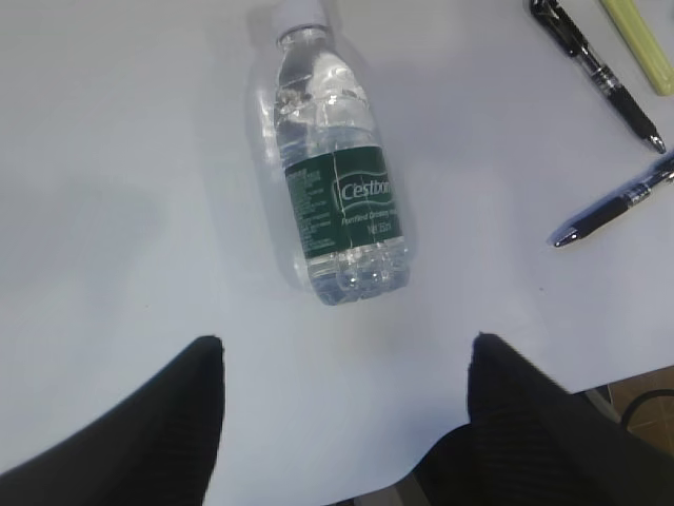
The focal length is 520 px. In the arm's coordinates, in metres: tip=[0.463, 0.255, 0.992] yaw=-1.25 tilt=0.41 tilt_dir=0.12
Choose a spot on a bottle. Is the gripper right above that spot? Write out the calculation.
Bottle: pixel (333, 163)
Spot straight below the gripper: (312, 294)
Error right in the image ≈ 0.008 m
Error up in the image ≈ 0.075 m
Image right, in the arm's axes = (cos(yaw), sin(yaw)) = (cos(-1.25), sin(-1.25)) = (0.315, -0.949)
Image up, in the arm's axes = (-sin(yaw), cos(yaw)) = (0.949, 0.315)
Move = error right * image right + error up * image up = 0.008 * (0.315, -0.949) + 0.075 * (0.949, 0.315) = (0.074, 0.016) m
Goal = tip + move = (0.463, 0.255) + (0.074, 0.016) = (0.537, 0.271) m
Distance to move = sqrt(0.074^2 + 0.016^2) = 0.076 m
Lined up (within 0.02 m)? 0.076 >= 0.02, so no
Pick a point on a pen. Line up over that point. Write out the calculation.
Pen: pixel (616, 92)
Spot straight below the gripper: (312, 294)
Error right in the image ≈ 0.200 m
Error up in the image ≈ 0.136 m
Image right, in the arm's axes = (cos(yaw), sin(yaw)) = (cos(-1.25), sin(-1.25)) = (0.315, -0.949)
Image up, in the arm's axes = (-sin(yaw), cos(yaw)) = (0.949, 0.315)
Move = error right * image right + error up * image up = 0.200 * (0.315, -0.949) + 0.136 * (0.949, 0.315) = (0.192, -0.147) m
Goal = tip + move = (0.463, 0.255) + (0.192, -0.147) = (0.655, 0.108) m
Distance to move = sqrt(0.192^2 + (-0.147)^2) = 0.242 m
Lined up already (within 0.02 m)? 0.242 >= 0.02, so no
